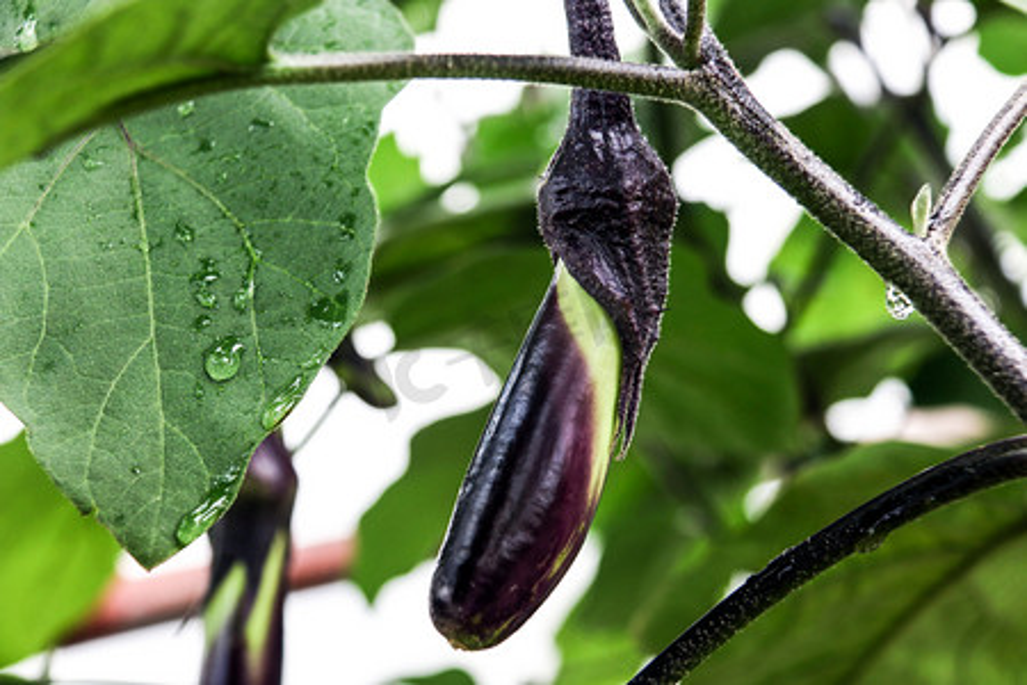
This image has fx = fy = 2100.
Question: Are the camera and point (628, 300) less than 1000 millimetres apart? Yes or no?
Answer: yes

Question: Estimate the distance between the camera and the eggplant located at (532, 473).
Answer: roughly 526 millimetres

Question: Using depth, how far is the eggplant located at (532, 473) from point (154, 546)?
Answer: roughly 116 millimetres

Question: What's the z-distance of point (154, 546) from the camera?
Answer: roughly 574 millimetres

Question: distance from camera to the dew drop located at (208, 508)?
Answer: roughly 571 millimetres

